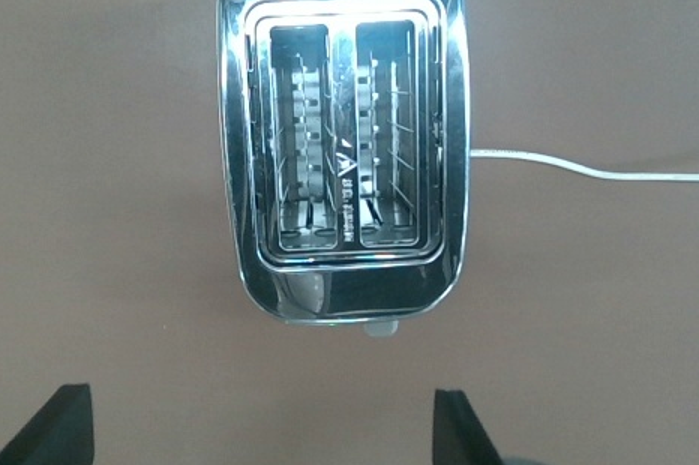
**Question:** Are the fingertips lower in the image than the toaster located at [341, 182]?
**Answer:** Yes.

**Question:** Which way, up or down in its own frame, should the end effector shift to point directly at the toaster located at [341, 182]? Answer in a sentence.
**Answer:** To aim directly at the toaster located at [341, 182], the end effector must shift, in its own frame, up.

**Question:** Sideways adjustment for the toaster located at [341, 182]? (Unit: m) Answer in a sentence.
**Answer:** Measured sideways from the fingers, the position of the toaster located at [341, 182] is 0.035 m right.

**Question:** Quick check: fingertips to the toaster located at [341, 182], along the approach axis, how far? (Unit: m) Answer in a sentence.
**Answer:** Depth-wise, along the approach, the toaster located at [341, 182] lies in front of the fingers by 0.212 m.

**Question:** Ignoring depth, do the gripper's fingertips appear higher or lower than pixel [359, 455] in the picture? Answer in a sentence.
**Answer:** In the picture, the gripper's fingertips appear higher than pixel [359, 455].

